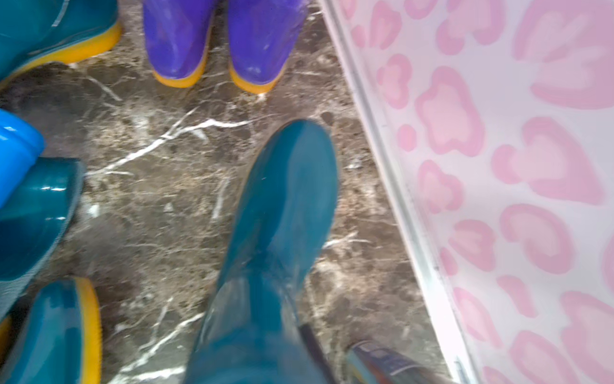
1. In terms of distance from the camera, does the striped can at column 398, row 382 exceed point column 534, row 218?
Nope
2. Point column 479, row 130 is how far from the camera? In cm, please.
About 33.5 cm
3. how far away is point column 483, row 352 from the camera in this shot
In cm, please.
About 41.9 cm
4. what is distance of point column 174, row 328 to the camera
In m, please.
About 0.289 m
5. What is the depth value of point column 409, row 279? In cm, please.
About 36.8 cm
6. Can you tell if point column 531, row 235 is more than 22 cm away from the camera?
Yep
